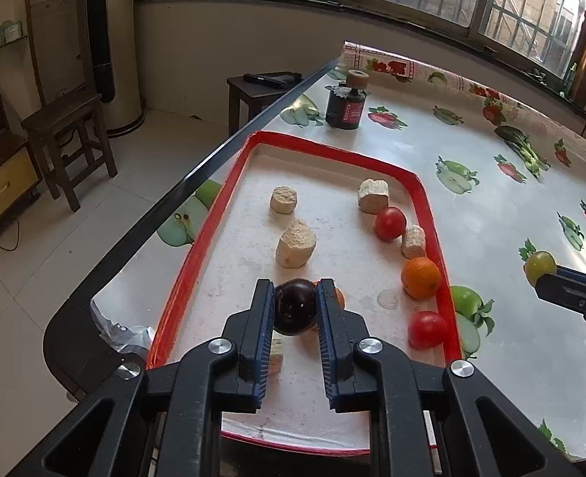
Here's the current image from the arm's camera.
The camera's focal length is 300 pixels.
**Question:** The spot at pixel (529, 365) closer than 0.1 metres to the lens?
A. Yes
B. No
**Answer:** B. No

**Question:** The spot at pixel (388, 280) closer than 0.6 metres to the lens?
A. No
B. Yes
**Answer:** B. Yes

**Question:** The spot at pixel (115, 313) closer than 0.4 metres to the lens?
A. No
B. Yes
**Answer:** B. Yes

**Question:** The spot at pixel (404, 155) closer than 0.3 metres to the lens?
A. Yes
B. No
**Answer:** B. No

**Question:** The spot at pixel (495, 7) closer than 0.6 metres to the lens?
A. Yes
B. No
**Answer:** B. No

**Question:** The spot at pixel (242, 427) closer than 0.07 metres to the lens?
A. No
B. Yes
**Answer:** A. No

